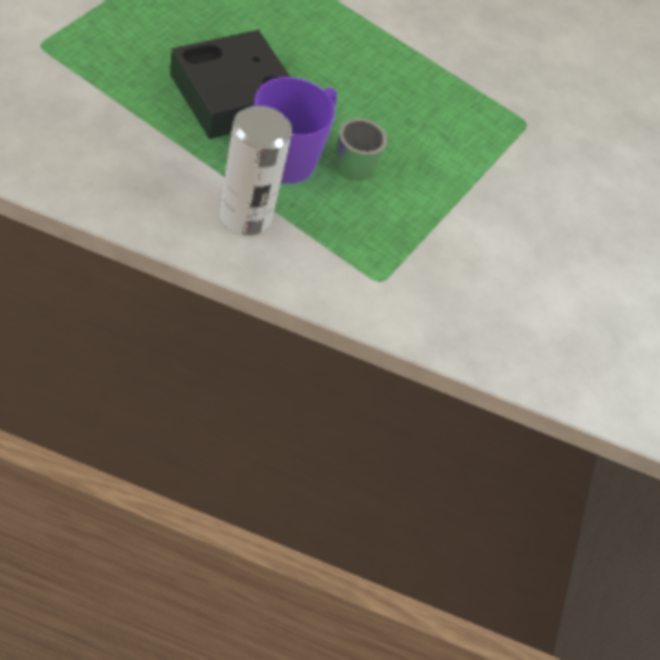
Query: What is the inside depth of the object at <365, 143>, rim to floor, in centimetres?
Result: roughly 4 cm
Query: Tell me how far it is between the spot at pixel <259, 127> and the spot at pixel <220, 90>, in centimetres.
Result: roughly 17 cm
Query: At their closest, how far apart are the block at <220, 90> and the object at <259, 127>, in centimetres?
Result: roughly 8 cm
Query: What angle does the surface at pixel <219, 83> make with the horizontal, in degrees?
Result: roughly 0°
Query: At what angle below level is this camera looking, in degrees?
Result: roughly 55°
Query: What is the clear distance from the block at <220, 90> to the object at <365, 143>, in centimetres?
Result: roughly 6 cm
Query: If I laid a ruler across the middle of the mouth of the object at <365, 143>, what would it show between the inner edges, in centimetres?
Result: roughly 4 cm
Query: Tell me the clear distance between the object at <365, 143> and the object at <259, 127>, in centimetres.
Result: roughly 9 cm
